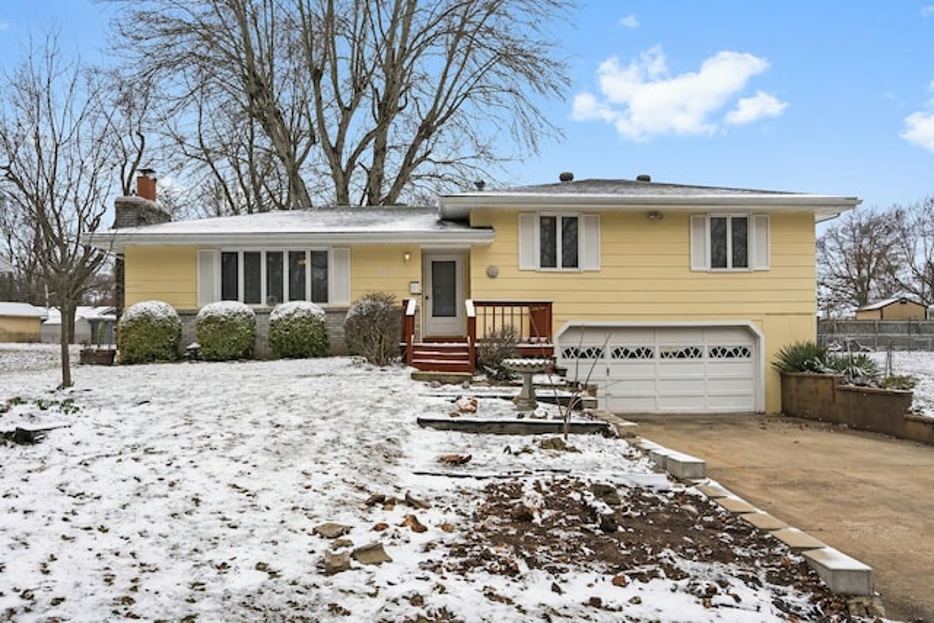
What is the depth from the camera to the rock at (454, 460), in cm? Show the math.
Edge pixels: (437, 460), (471, 460)
Actual span across the view ≈ 29.3 cm
Span in pixels = 471 - 437 = 34 px
Focal length ≈ 640 px
Distance from the camera = focal length × actual span / span in pixels = 640 × 29.3 / 34 = 551.5 cm
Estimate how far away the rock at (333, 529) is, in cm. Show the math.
Edge pixels: (312, 530), (349, 530)
Actual span across the view ≈ 22.3 cm
Span in pixels = 349 - 312 = 37 px
Distance from the camera = focal length × actual span / span in pixels = 640 × 22.3 / 37 = 385.7 cm
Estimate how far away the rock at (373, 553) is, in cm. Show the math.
Edge pixels: (353, 559), (386, 551)
Actual span across the view ≈ 18.4 cm
Span in pixels = √((386 - 353)² + (559 - 551)²) = 34 px
Distance from the camera = focal length × actual span / span in pixels = 640 × 18.4 / 34 = 346.4 cm
